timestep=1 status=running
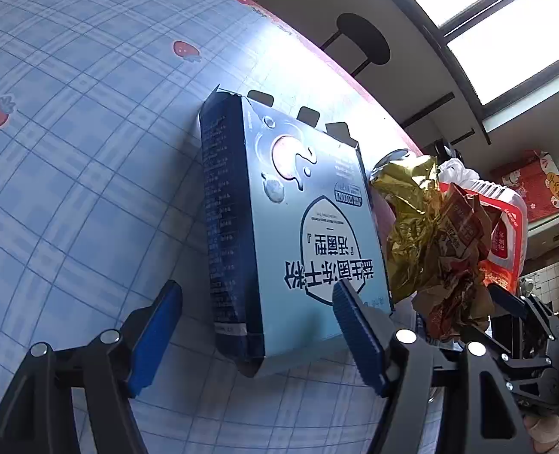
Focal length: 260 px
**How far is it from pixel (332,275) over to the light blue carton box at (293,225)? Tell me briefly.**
That's roughly 1.4 inches.

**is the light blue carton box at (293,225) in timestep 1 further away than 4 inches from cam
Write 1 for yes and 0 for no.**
1

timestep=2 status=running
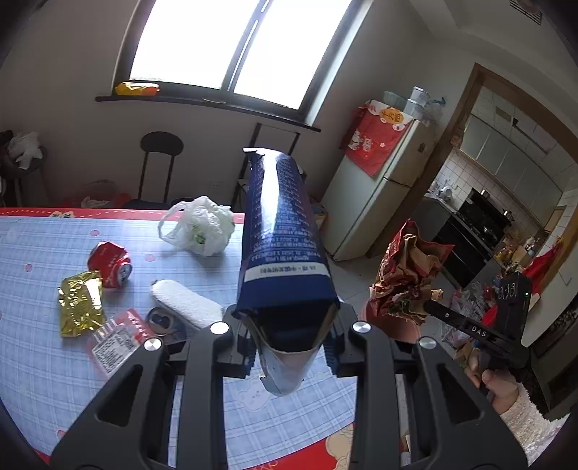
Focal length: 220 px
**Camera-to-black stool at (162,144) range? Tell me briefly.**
Around 36.6 inches.

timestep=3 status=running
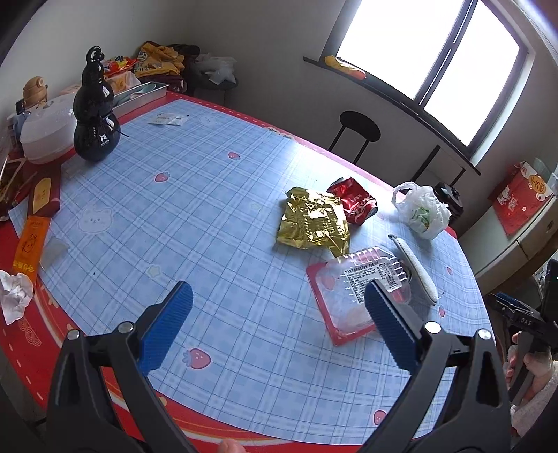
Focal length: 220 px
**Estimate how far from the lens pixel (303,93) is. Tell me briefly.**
Approximately 42.8 inches.

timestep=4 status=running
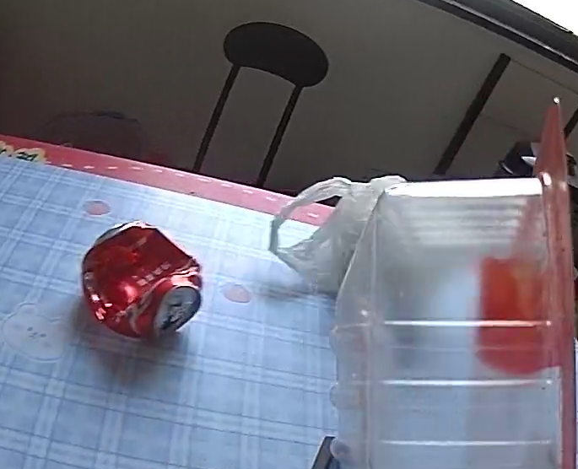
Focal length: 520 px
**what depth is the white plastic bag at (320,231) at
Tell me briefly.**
20.7 inches.

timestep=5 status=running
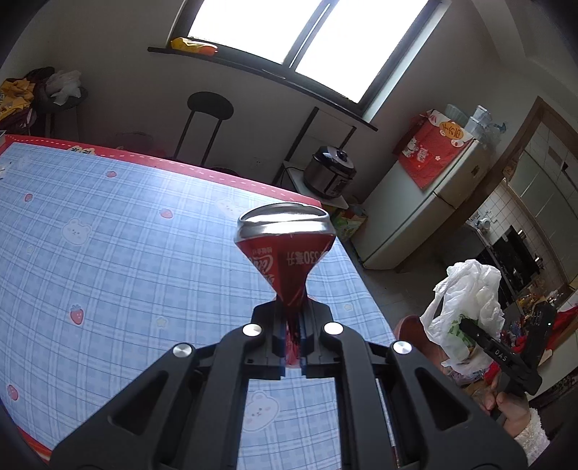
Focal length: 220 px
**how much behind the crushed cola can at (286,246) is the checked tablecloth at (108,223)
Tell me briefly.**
8.1 inches more distance.

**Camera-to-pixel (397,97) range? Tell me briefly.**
49.8 inches from the camera.

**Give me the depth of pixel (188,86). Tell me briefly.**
I'd estimate 35.1 inches.

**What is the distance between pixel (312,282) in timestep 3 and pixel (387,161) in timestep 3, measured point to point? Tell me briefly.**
I'd say 52.6 inches.

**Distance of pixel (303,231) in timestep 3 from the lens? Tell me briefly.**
The camera is 12.8 inches from pixel (303,231) in timestep 3.

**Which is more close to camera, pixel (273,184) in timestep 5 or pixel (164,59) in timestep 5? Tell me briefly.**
Pixel (164,59) in timestep 5 is the nearer one.

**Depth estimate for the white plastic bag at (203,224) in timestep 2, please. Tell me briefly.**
19.2 inches, roughly.

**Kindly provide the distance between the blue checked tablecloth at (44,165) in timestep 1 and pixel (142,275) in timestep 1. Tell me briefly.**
Around 3.1 inches, point to point.

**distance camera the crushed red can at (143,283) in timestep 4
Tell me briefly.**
Around 16.4 inches.

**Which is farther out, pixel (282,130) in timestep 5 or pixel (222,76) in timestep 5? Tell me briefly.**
I'd go with pixel (282,130) in timestep 5.

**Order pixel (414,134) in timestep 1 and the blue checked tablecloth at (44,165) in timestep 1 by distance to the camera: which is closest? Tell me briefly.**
I'd say the blue checked tablecloth at (44,165) in timestep 1.

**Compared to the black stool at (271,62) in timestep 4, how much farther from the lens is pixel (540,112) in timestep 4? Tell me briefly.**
Roughly 12.6 inches.

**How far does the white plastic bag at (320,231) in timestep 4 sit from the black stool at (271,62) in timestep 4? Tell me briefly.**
About 28.1 inches apart.

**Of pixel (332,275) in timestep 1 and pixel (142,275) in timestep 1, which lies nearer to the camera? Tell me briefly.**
I'd say pixel (142,275) in timestep 1.

